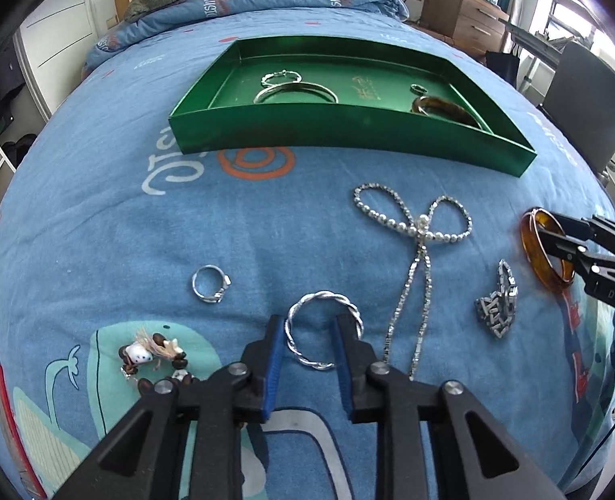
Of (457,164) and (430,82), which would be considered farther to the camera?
(430,82)

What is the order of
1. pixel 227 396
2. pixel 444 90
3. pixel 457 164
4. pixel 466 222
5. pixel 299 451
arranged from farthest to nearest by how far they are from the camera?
pixel 444 90
pixel 457 164
pixel 466 222
pixel 299 451
pixel 227 396

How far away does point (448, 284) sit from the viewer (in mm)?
119

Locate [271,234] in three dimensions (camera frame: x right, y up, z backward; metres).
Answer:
(-0.019, 0.008, -0.131)

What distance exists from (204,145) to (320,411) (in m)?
0.18

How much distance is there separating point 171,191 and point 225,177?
0.04 metres

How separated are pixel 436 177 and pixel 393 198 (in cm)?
4.4

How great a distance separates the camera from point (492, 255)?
12.6cm

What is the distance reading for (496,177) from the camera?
158 millimetres

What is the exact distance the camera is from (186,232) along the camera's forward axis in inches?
5.11

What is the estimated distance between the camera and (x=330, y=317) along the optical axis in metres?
0.11

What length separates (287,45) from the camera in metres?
0.24

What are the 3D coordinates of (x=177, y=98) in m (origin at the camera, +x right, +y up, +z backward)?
(-0.144, 0.169, -0.209)

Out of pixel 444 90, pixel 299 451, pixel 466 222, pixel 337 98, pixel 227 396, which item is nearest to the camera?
pixel 227 396

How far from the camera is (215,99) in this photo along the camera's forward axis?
19.5 cm

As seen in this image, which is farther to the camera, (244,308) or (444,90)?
(444,90)

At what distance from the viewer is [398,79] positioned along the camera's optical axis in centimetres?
23.3

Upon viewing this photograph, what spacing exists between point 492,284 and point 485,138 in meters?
0.11

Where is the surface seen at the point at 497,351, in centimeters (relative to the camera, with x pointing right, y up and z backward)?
(10.8, -5.7, -10.1)

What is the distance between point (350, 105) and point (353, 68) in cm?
17.8

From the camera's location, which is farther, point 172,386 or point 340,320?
point 340,320

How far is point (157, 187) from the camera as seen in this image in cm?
14.4
